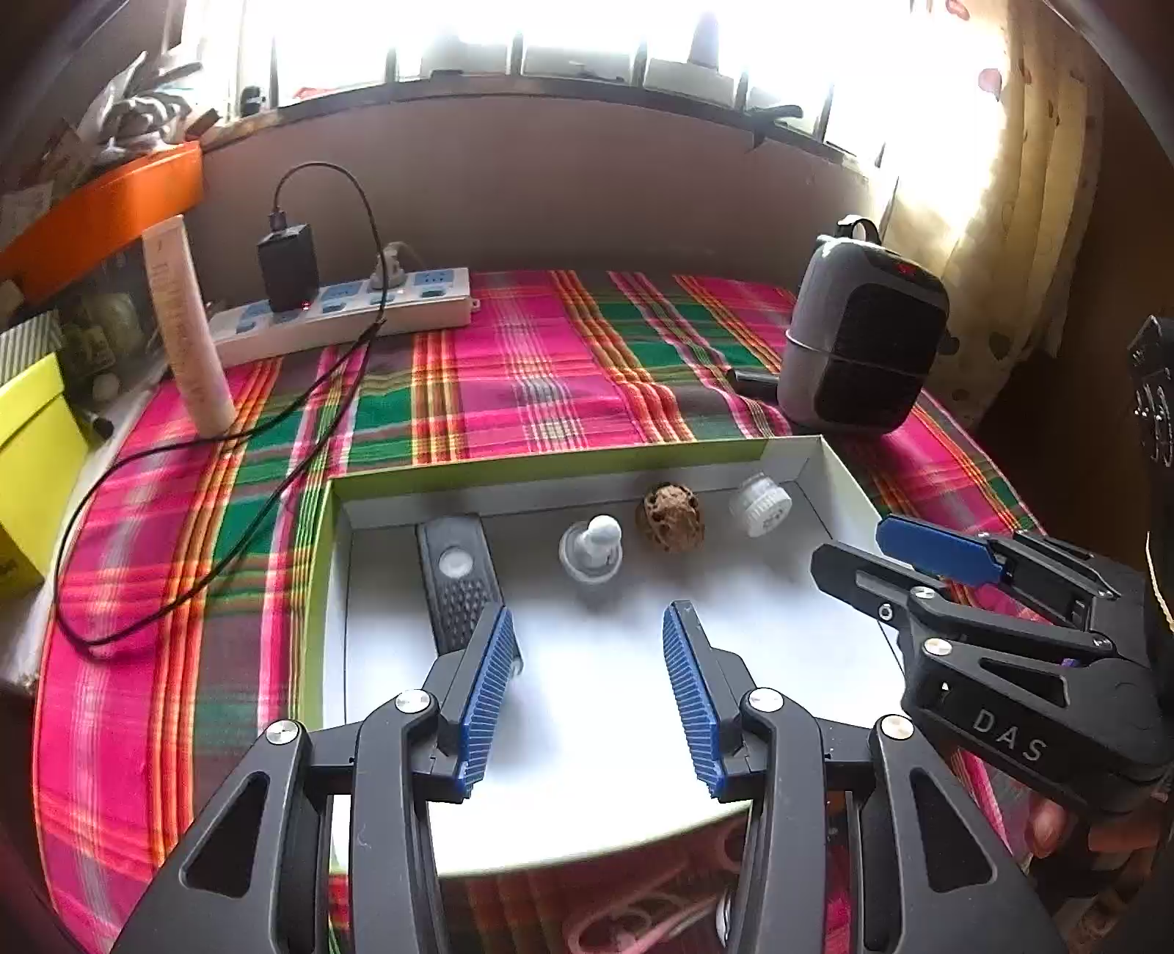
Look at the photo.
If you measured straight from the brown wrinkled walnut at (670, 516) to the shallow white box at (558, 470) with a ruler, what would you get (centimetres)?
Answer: 5.0 centimetres
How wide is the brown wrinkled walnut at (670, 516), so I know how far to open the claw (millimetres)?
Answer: 31 millimetres
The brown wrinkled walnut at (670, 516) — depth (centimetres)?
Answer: 18.2 centimetres
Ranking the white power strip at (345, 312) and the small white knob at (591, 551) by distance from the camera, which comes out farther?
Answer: the white power strip
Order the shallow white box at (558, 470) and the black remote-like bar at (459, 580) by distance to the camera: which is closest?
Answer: the black remote-like bar
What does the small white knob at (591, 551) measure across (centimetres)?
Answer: 2.5 centimetres
